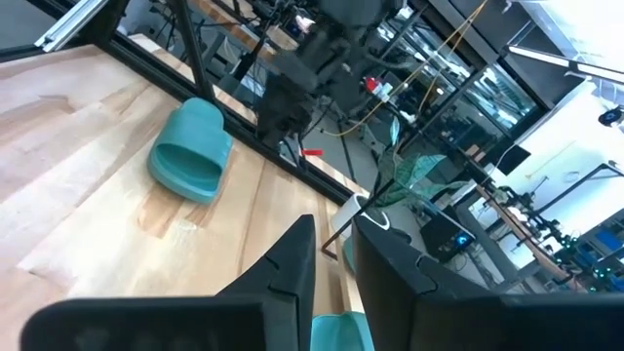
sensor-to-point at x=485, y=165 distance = 392 cm
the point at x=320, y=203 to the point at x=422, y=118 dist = 460 cm
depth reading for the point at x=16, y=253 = 26 cm
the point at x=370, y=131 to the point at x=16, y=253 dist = 485 cm
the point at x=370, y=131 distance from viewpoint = 492 cm
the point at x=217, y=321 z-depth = 4 cm
